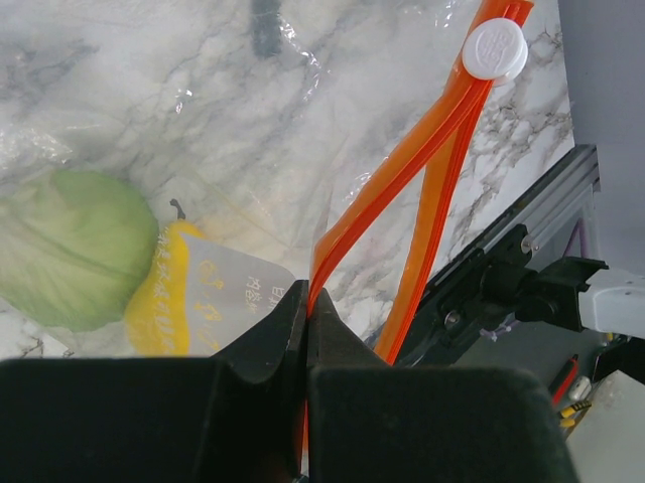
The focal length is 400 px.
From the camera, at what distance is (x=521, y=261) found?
0.599 metres

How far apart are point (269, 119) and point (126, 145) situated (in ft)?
0.393

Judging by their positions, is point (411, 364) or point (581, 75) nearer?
point (411, 364)

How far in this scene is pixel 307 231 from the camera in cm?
39.6

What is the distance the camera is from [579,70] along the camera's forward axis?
58.6cm

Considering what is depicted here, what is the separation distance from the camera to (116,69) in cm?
27.9

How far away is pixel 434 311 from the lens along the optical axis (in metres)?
0.526

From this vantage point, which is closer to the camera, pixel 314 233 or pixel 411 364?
pixel 314 233

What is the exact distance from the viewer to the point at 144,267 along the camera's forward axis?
0.903 ft

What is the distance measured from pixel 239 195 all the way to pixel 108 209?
11.2 cm

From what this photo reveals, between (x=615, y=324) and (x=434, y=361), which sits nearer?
(x=615, y=324)

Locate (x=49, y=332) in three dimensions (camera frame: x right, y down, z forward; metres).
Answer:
(-0.206, 0.065, 0.293)

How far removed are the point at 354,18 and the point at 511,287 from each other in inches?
14.73

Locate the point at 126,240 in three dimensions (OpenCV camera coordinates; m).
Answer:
(-0.135, -0.004, 0.267)

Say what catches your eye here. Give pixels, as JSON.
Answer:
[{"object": "round white slider", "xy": [494, 48]}, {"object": "zipper", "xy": [403, 171]}, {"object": "zip-top bag", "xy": [242, 292]}]

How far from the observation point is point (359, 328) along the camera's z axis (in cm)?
46.4

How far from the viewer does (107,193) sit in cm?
27.0

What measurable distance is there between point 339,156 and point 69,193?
23.6cm
